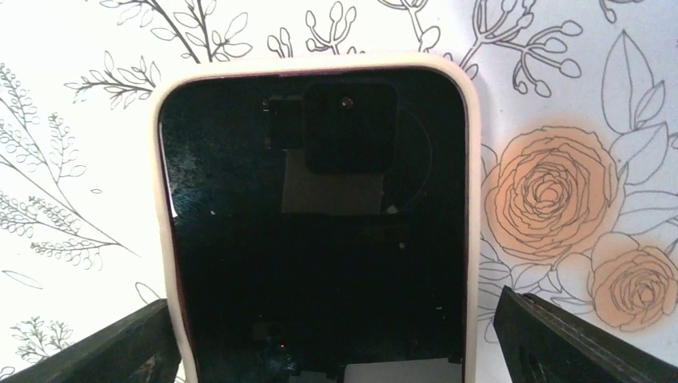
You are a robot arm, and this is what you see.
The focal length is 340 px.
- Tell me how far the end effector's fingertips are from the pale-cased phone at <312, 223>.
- That's about 1.1 in.
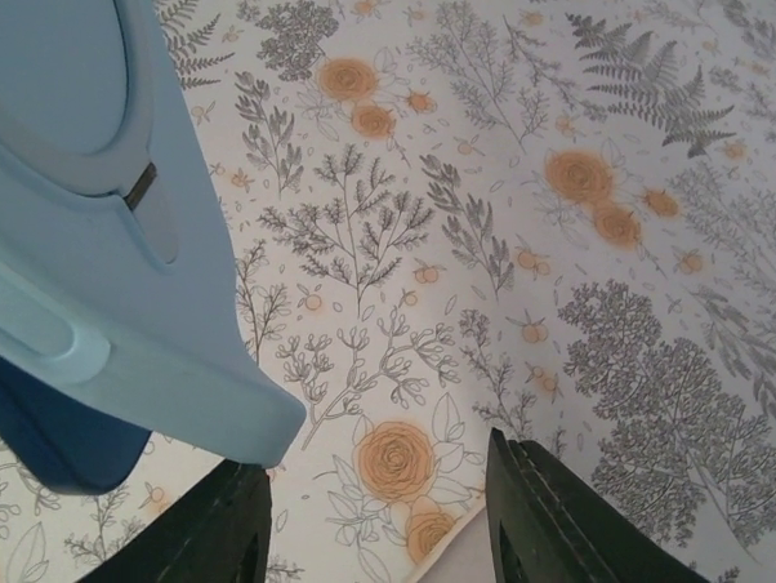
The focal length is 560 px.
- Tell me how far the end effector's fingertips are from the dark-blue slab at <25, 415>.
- That's about 2.2 in.
